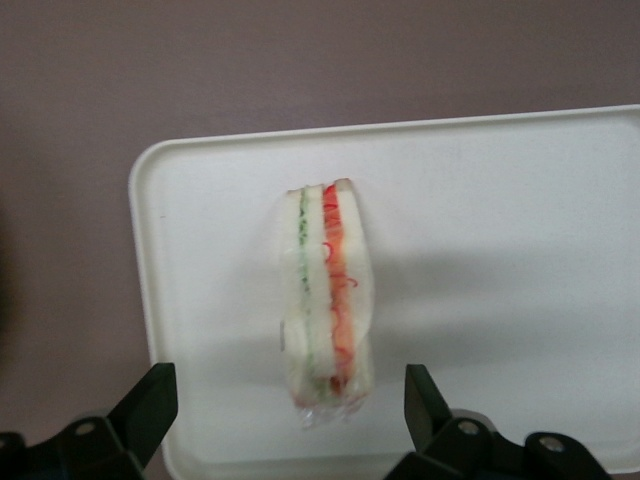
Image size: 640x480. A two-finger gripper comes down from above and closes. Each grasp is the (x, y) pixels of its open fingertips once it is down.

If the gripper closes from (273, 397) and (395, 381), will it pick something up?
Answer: Yes

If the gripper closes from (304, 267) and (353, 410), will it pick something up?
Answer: No

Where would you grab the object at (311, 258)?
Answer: [[253, 352], [406, 328]]

